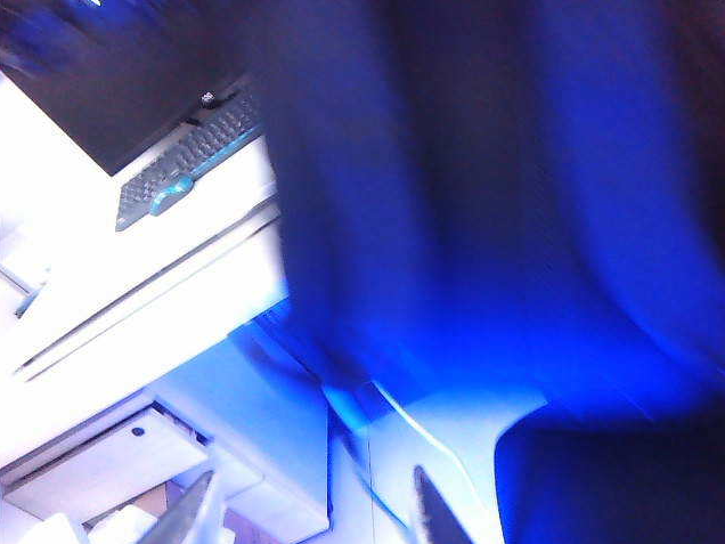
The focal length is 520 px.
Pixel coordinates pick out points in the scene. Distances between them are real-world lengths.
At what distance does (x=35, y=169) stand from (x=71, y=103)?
0.303 m

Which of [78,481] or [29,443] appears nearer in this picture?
[29,443]

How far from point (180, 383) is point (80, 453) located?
20.8cm

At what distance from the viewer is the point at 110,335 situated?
821 mm

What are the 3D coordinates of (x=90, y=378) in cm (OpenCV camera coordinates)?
(-38.4, 15.0, 74.1)

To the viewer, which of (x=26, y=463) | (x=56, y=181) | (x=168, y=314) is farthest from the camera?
(x=56, y=181)

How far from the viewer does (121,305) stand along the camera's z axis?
2.643ft

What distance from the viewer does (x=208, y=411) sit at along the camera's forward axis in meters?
1.028

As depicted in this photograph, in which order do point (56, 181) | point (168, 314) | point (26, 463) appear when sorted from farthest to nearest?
point (56, 181) → point (26, 463) → point (168, 314)

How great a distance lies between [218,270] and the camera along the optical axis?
0.751m

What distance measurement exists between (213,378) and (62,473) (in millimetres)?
315

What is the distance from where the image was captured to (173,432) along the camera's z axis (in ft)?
3.132

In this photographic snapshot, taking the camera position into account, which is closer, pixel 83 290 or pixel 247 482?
pixel 83 290

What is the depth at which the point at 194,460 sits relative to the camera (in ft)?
3.302

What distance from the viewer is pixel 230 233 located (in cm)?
75.2

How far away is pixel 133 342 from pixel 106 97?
20.72 inches

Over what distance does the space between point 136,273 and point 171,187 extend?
214 mm

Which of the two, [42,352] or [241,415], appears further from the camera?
[241,415]

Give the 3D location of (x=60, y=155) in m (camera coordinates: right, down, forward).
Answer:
(-0.691, -0.267, 1.202)

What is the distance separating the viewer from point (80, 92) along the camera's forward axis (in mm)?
986

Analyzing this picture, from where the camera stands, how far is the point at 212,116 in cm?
102.8

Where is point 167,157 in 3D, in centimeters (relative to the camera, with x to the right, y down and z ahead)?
(-38.7, -22.6, 103.3)

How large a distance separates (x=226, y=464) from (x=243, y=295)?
0.569 meters
